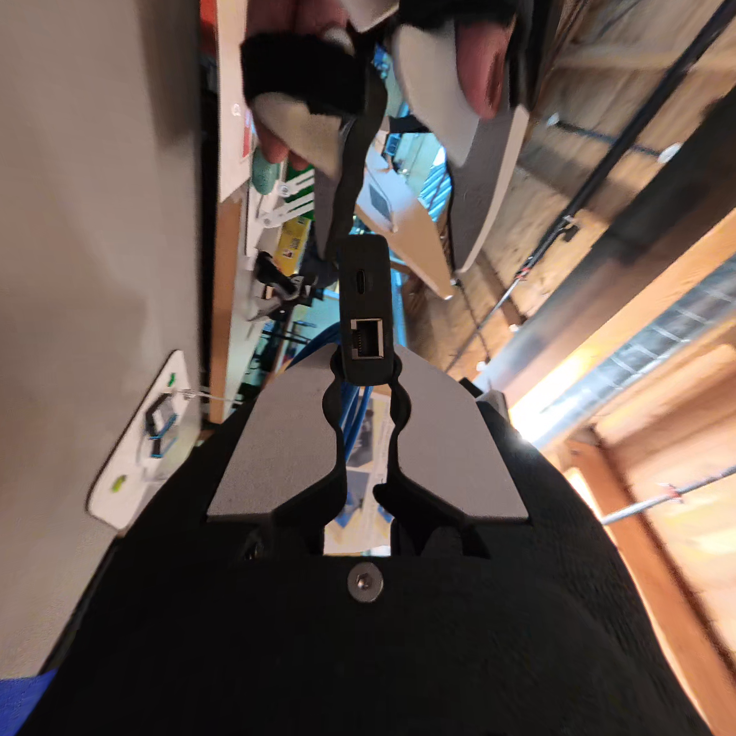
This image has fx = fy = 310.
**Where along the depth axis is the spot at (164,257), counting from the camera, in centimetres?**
34.8

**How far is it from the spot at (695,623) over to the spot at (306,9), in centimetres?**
288.9

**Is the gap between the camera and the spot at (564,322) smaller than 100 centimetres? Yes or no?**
no

